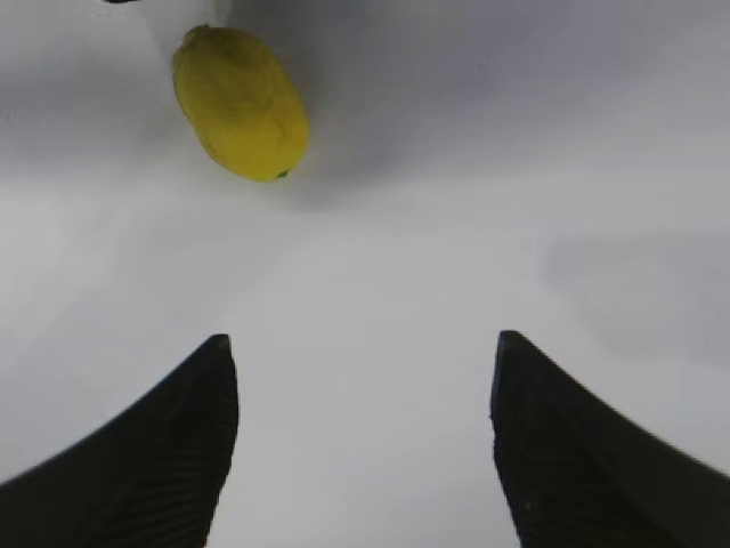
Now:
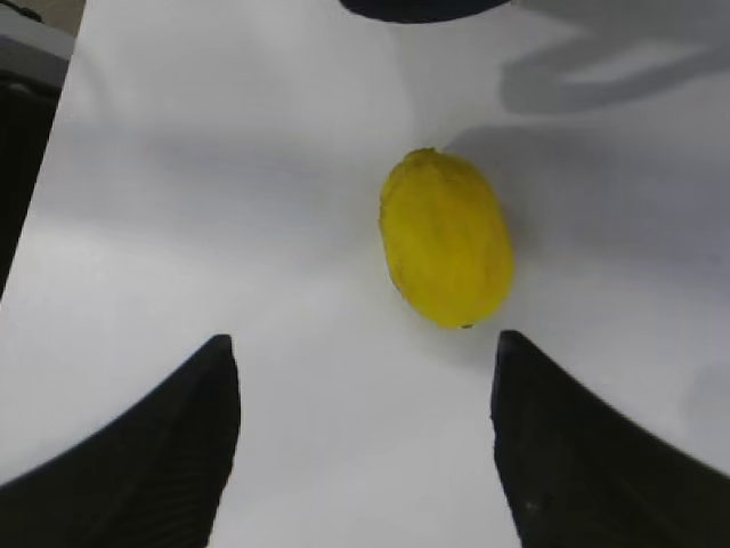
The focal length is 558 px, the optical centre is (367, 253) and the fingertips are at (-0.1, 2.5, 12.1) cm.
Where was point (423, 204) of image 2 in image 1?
[208, 80]
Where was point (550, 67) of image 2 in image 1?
out of view
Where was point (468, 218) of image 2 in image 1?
[252, 82]
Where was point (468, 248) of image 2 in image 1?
[260, 109]
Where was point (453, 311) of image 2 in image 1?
[266, 167]
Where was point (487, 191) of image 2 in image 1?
[262, 51]
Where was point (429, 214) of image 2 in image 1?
[218, 88]
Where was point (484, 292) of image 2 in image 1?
[286, 144]
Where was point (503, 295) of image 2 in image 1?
[308, 142]
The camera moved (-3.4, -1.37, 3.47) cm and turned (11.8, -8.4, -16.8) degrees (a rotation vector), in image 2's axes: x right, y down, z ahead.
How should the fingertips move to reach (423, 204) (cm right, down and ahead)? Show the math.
Same point in image 1: (208, 80)
Lens distortion: small
Corrected for the turn = (208, 80) rotated by (-11.8, 8.4, 16.8) degrees = (334, 177)
Parallax in x = 334 - 423 = -89 px
Pixels from centre = 334 - 367 = -33 px
Depth = (focal length · move right - pixels from centre · move ahead) / parallax = (558 · (-3.4) - (-33) · 3.47) / (-89) = (-1897.2 - (-114.51)) / (-89) = -1782.69 / (-89) = 20.0 cm
Right of the camera = (x - centre x) · depth / focal length = (423 - 367) · 20.0 / 558 = 2.0 cm
Down from the camera = (y - centre y) · depth / focal length = (204 - 253) · 20.0 / 558 = -1.8 cm
Offset = (right, down, depth) - fingertips = (2.0, -1.8, 20.0) - (-0.1, 2.5, 12.1) = (2.1, -4.3, 7.9) cm
Would closing now pinch that exact spot? no
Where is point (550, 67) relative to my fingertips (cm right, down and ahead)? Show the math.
Same point in image 1: out of view, so can't triangulate
Estimated depth ≈ 25.6 cm
Right of the camera ≈ 8.3 cm
Down from the camera ≈ -8.4 cm
Offset = (right, down, depth) - fingertips = (8.3, -8.4, 25.6) - (-0.1, 2.5, 12.1) = (8.4, -10.9, 13.5) cm
Would closing now pinch that exact spot? no
